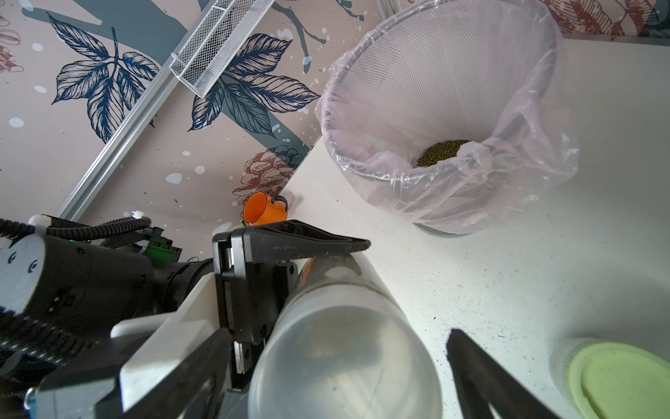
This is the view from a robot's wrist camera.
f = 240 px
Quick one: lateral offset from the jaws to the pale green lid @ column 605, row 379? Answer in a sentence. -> Laterally, the pale green lid @ column 605, row 379 lies away from the gripper tips by 23.5cm to the right.
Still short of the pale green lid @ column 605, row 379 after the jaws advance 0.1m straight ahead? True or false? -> False.
